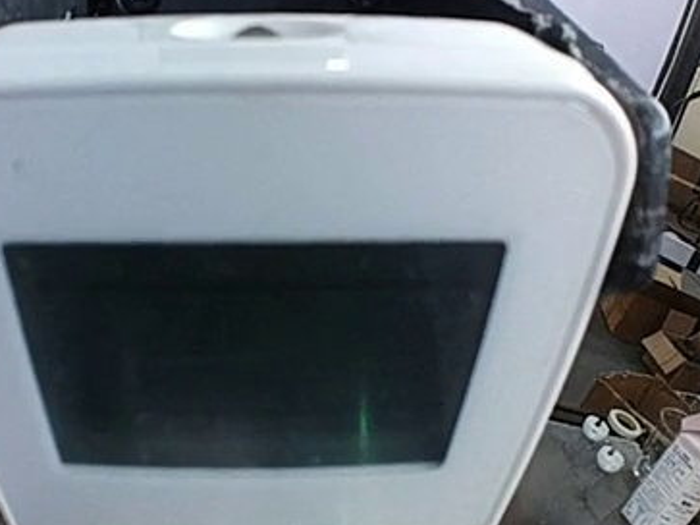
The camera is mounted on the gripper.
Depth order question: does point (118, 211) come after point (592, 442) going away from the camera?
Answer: No.
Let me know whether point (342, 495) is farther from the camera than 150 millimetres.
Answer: No.
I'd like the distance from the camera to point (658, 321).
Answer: Estimated at 3376 millimetres.
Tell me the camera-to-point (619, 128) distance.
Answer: It's 46 millimetres away.
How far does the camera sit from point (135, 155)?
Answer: 41 millimetres from the camera.
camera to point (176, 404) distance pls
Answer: Its depth is about 53 millimetres.
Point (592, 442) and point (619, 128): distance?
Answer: About 922 millimetres.
